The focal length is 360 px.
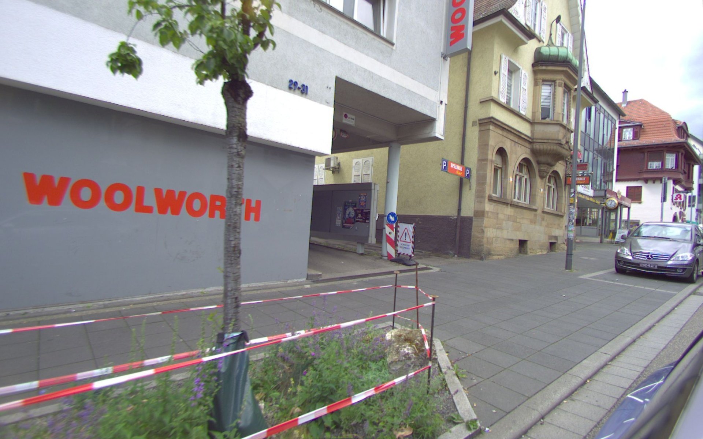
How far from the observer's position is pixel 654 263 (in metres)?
9.87

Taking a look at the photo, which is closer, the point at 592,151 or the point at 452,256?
the point at 452,256

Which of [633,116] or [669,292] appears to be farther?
[633,116]

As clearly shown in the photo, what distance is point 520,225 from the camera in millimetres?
13668

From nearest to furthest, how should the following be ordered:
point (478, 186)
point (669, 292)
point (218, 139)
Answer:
point (218, 139), point (669, 292), point (478, 186)

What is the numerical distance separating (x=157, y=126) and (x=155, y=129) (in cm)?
7

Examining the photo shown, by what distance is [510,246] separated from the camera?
42.7ft

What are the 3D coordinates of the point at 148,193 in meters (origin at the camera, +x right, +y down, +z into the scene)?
(-2.99, -0.31, 5.49)

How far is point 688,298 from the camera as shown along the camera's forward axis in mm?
7398

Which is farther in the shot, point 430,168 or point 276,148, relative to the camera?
point 430,168

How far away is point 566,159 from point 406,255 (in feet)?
34.2

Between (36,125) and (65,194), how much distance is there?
89 centimetres

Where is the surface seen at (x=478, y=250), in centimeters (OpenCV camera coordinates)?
(434, 112, 1204)

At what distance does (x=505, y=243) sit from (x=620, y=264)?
3.29 meters

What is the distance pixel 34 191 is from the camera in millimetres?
4647

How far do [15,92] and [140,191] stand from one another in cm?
178

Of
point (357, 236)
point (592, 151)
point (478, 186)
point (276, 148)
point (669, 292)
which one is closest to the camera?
point (276, 148)

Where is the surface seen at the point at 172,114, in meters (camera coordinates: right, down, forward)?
(-2.59, -1.44, 5.40)

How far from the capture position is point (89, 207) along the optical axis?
505 cm

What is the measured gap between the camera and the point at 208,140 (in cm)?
608

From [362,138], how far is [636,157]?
39138 millimetres

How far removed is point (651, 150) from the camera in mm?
36299

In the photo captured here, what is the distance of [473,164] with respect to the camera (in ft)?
41.0
